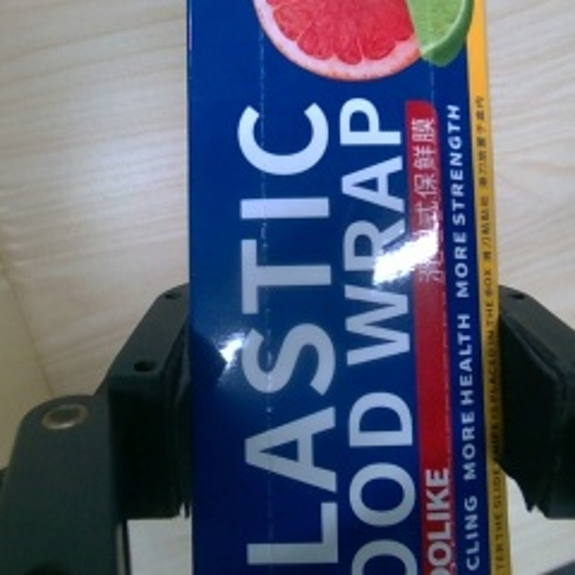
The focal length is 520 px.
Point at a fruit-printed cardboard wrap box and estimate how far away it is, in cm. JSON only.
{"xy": [348, 482], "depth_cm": 8.1}
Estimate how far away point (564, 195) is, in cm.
31.7
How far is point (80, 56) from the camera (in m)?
0.247
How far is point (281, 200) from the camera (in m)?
0.084
